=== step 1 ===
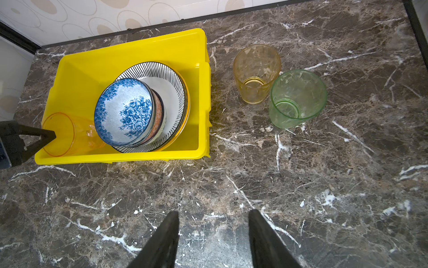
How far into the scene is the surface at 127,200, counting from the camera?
35.3 cm
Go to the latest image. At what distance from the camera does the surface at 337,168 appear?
28.6 cm
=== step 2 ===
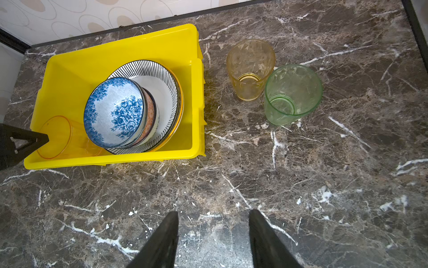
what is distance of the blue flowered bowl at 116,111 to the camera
30.0 cm
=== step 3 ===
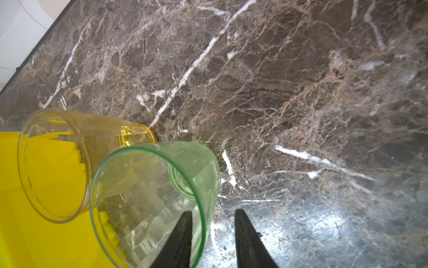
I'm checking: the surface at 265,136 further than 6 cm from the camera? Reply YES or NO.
YES
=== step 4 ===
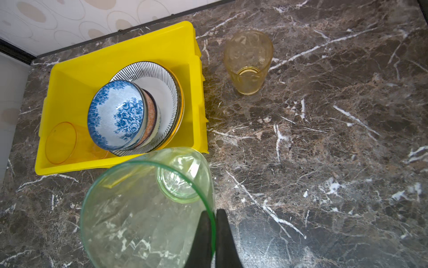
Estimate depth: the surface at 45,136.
32.8 cm
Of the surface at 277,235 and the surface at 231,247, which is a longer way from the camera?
the surface at 277,235
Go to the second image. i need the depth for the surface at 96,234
34.0 cm
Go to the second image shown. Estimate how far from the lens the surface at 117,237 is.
33.0 cm
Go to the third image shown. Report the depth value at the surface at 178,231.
7.5 cm
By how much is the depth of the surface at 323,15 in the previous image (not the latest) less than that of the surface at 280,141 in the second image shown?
17.4 cm
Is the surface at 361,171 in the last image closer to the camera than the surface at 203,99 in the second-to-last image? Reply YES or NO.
NO
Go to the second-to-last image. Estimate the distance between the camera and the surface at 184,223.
8.0 cm
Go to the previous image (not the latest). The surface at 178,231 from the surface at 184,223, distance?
0.6 cm
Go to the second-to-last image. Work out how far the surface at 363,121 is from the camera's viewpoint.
13.2 cm
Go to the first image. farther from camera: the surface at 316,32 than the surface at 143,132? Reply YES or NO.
YES
